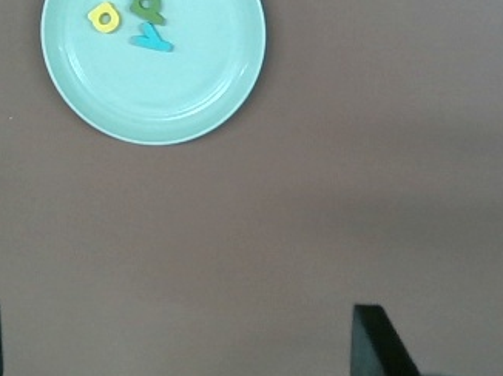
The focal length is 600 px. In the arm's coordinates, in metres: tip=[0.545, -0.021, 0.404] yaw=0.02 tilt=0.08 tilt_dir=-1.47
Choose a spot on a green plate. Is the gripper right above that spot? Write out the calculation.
Green plate: pixel (187, 102)
Spot straight below the gripper: (202, 79)
Offset right in the picture ≈ -0.014 m
Offset up in the picture ≈ -0.022 m
Picture right, in the arm's axes = (cos(yaw), sin(yaw)) = (cos(0.02), sin(0.02)) = (1.000, 0.020)
Picture up, in the arm's axes = (-sin(yaw), cos(yaw)) = (-0.020, 1.000)
Move = offset right * picture right + offset up * picture up = -0.014 * (1.000, 0.020) + (-0.022) * (-0.020, 1.000) = (-0.014, -0.022) m
Goal = tip + move = (0.545, -0.021) + (-0.014, -0.022) = (0.531, -0.043) m
Length of the move = sqrt((-0.014)^2 + (-0.022)^2) = 0.026 m
Lined up (within 0.02 m)? 0.026 >= 0.02, so no
